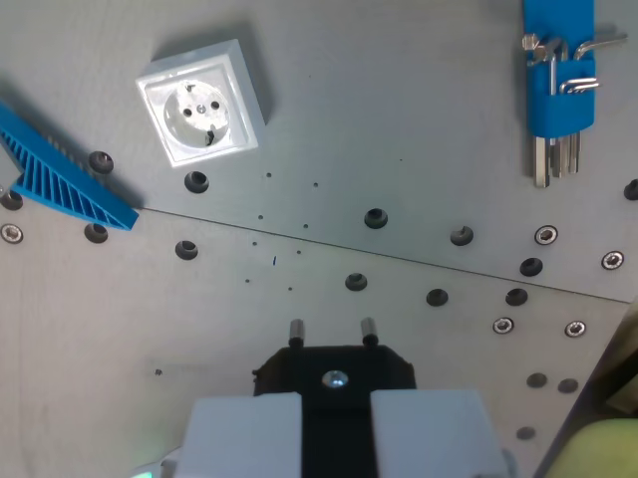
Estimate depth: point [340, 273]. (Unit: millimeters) 494
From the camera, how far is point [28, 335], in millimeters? 524
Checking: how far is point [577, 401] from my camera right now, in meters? 0.568
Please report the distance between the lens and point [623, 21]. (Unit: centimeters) 40.3
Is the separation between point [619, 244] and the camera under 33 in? yes
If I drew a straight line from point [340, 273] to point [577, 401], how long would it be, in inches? 10.5
